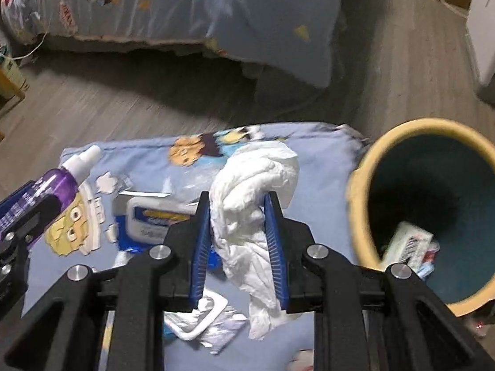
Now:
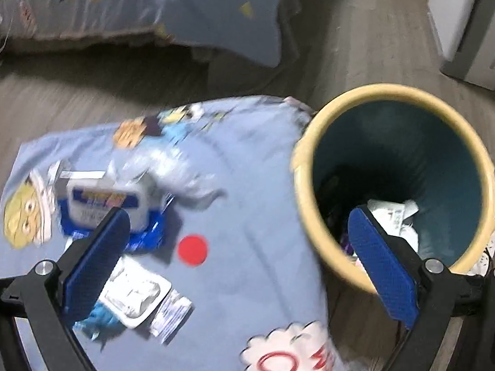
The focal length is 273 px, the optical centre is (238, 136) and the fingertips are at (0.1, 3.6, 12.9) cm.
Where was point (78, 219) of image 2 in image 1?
[137, 235]
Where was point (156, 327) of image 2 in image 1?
[209, 340]
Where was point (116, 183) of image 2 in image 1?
[180, 204]
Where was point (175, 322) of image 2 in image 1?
[228, 336]
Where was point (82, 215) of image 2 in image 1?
[141, 231]
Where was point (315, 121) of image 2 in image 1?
[371, 153]
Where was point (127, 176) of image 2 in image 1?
[189, 197]
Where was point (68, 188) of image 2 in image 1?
[129, 205]
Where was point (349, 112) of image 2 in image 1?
[400, 144]
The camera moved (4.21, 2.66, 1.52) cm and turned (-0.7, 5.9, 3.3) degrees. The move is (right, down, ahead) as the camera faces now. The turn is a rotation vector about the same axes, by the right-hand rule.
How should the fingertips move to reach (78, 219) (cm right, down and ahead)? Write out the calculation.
Match in image 1: (137, 235)
Lens distortion: too large to triangulate
Depth ≈ 26.9 cm
Right of the camera ≈ -18.7 cm
Down from the camera ≈ 9.8 cm
Offset = (right, down, depth) - fingertips = (-18.7, 9.8, 26.9) - (0.1, 3.6, 12.9) = (-18.8, 6.2, 14.0) cm
Between the fingers? no
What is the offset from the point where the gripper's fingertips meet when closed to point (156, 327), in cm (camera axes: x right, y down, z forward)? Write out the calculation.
Match in image 1: (209, 340)
Lens distortion: too large to triangulate
Depth ≈ 22.9 cm
Right of the camera ≈ -8.8 cm
Down from the camera ≈ 20.6 cm
Offset = (right, down, depth) - fingertips = (-8.8, 20.6, 22.9) - (0.1, 3.6, 12.9) = (-8.9, 17.0, 10.0) cm
Between the fingers? no
